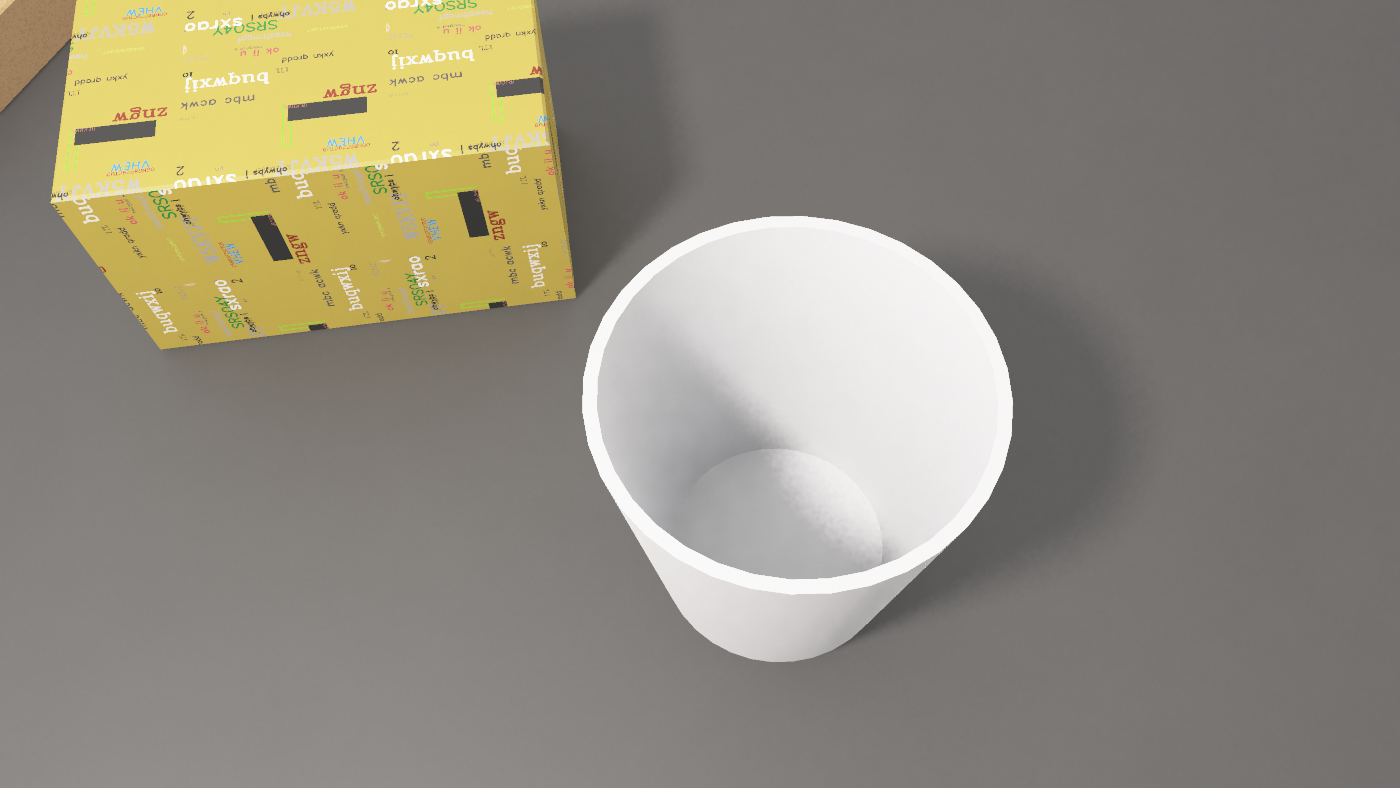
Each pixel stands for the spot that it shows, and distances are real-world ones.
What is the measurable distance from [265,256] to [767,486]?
0.148 m

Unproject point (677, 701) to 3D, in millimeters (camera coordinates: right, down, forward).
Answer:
(-6, 78, 319)

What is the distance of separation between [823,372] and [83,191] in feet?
0.614

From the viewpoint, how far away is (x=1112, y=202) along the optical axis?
1.288 feet

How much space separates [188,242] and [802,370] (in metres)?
0.163

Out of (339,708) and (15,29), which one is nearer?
(339,708)

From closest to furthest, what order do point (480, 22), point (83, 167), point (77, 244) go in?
1. point (83, 167)
2. point (480, 22)
3. point (77, 244)

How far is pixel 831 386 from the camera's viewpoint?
32.1 centimetres

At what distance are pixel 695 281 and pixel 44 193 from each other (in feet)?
0.777

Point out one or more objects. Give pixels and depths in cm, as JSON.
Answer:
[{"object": "box", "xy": [311, 162], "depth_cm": 31.1}]

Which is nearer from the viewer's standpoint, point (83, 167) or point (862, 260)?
point (862, 260)

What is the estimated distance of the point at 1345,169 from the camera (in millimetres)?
398

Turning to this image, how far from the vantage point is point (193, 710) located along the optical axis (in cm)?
31.8

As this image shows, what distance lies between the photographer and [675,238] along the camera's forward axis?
387 mm

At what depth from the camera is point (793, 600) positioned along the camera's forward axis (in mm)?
245

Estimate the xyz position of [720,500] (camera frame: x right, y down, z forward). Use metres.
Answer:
(0.006, 0.029, 0.341)

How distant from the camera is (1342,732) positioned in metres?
0.314

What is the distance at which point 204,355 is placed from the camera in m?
0.368
